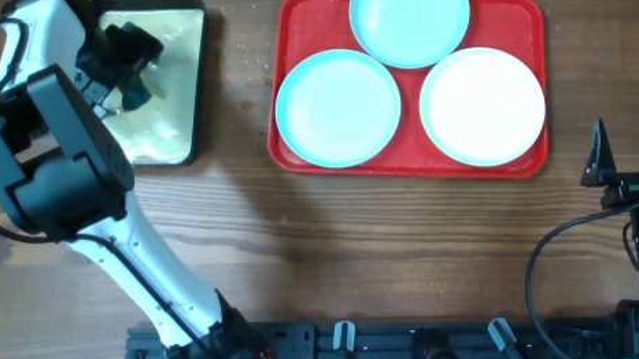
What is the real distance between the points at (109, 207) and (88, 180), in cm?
3.3
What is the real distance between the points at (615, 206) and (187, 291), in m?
0.48
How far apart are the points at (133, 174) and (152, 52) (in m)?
0.35
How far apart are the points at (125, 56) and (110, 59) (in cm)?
4.0
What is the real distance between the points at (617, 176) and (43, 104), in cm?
56.1
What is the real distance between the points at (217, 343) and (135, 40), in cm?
43.1
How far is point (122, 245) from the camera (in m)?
0.57
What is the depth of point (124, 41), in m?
0.86
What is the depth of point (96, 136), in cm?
52.7
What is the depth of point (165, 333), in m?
0.65
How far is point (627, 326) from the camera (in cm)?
66.4
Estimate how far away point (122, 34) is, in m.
0.86
